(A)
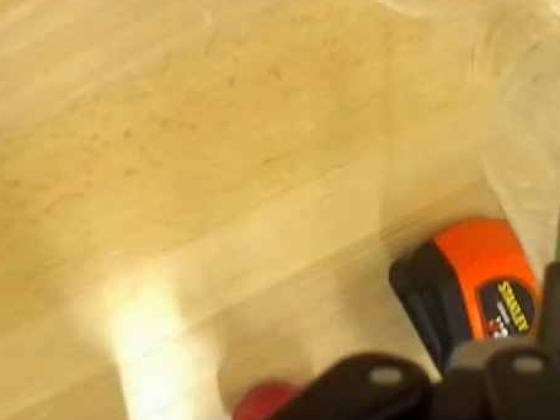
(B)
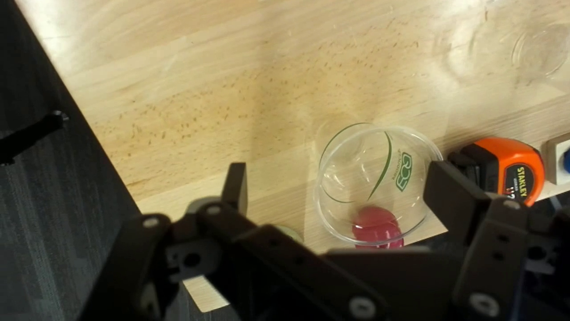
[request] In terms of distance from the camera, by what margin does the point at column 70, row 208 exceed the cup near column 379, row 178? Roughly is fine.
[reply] 97 cm
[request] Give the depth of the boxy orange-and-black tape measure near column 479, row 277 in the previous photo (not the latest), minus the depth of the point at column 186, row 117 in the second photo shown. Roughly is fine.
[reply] 14 cm
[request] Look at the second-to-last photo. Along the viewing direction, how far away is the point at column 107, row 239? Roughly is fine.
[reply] 44 cm
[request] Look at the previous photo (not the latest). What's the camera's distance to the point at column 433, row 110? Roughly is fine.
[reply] 45 cm
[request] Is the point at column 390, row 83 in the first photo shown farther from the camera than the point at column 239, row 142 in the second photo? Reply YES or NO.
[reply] YES
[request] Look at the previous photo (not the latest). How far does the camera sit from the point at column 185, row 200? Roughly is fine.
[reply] 44 cm
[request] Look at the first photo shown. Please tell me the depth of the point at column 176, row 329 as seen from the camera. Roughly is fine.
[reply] 47 cm
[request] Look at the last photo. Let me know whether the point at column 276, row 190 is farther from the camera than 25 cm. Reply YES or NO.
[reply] YES
